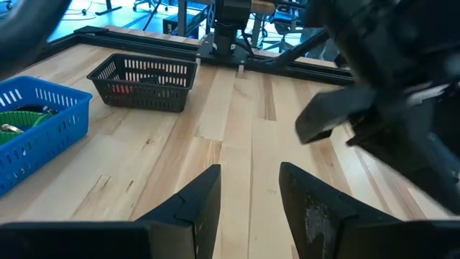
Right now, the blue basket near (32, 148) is 0.254 metres from the gripper tips.
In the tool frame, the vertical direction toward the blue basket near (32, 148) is down.
